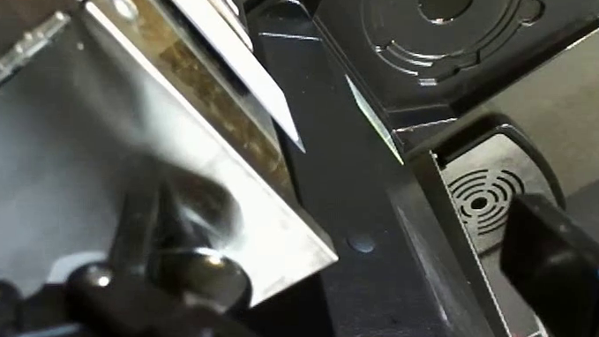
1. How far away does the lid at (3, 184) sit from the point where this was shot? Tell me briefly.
The lid at (3, 184) sits about 15.9 centimetres away.
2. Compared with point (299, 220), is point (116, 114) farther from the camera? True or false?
False
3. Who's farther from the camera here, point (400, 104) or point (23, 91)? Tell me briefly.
Looks like point (400, 104).
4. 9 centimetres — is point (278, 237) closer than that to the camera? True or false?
False
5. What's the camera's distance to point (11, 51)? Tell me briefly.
Roughly 13.8 centimetres.
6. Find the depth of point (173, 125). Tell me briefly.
Estimated at 15.8 centimetres.
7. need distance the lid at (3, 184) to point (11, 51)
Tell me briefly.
Looks like 3.9 centimetres.
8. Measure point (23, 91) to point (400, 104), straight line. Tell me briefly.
My estimate is 55.3 centimetres.
